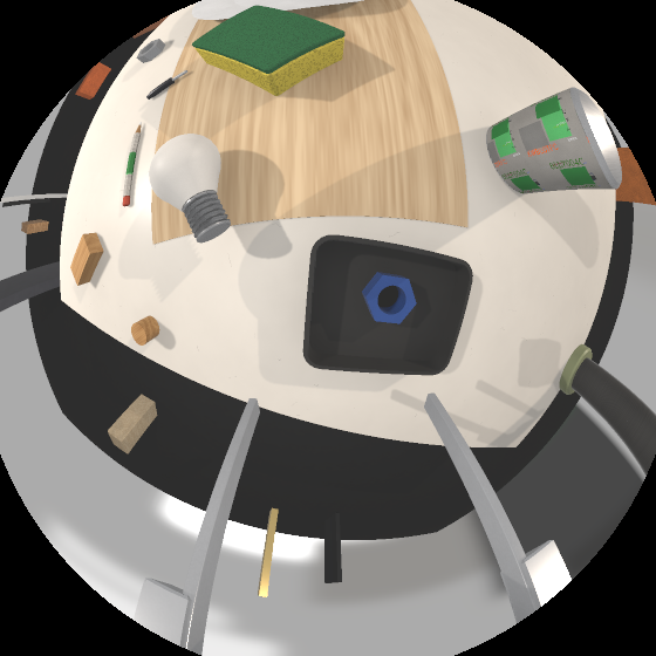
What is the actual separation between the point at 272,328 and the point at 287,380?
0.164ft

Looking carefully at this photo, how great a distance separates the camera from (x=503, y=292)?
0.520ft

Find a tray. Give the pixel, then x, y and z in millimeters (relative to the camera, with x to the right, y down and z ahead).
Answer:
(350,318), at (17, -8, 164)

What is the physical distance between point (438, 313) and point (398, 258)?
5.7cm

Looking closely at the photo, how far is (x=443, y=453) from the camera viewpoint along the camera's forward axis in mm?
1663

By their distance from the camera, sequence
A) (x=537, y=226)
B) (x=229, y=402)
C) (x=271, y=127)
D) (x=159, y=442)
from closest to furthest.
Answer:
(x=271, y=127), (x=537, y=226), (x=229, y=402), (x=159, y=442)

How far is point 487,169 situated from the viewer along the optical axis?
11.8 cm

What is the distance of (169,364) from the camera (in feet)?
0.60

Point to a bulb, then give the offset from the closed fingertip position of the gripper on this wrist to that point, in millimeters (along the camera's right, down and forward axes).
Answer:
(191, 183), offset (-89, -123, -10)

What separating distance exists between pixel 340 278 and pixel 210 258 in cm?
10.3

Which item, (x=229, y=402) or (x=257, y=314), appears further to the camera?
(x=229, y=402)

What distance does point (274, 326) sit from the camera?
0.17 metres

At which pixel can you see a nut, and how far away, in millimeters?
(398, 306), 151 millimeters

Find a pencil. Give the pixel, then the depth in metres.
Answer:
[130,180], 0.111 metres

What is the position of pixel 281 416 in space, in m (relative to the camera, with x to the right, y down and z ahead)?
(-0.324, 0.619, 1.421)

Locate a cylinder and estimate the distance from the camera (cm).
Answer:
[145, 330], 15.0 cm

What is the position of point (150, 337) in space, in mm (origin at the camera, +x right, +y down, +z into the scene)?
(-166, 9, 157)

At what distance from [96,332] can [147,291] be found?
7.186 feet

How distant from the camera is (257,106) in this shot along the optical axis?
101 millimetres

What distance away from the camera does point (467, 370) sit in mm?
188

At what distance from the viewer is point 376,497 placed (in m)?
1.94

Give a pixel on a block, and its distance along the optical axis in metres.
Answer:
[93,260], 0.129 metres
